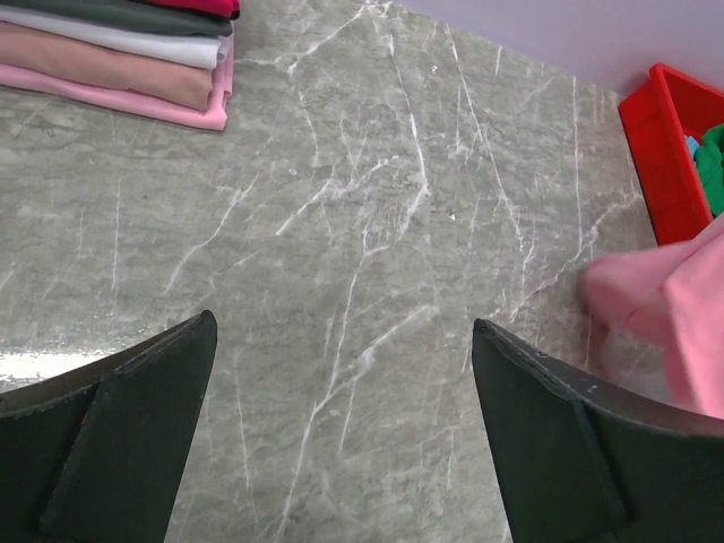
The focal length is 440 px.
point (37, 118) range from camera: 12.8 in
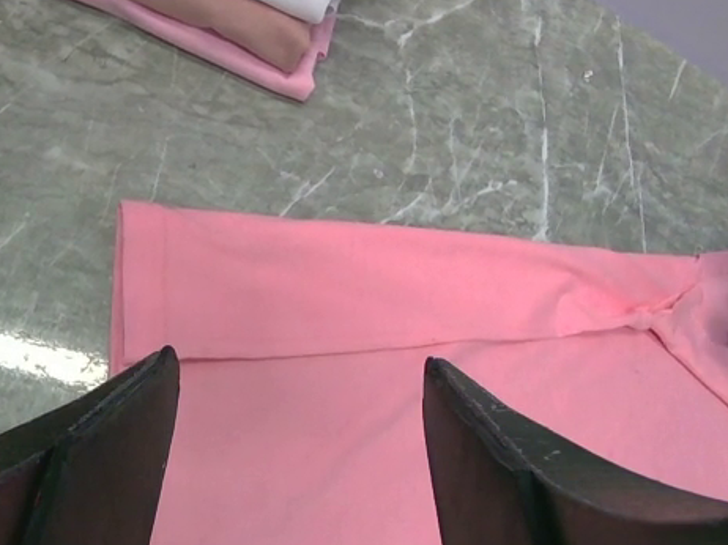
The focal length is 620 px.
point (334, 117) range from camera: 16.7 in
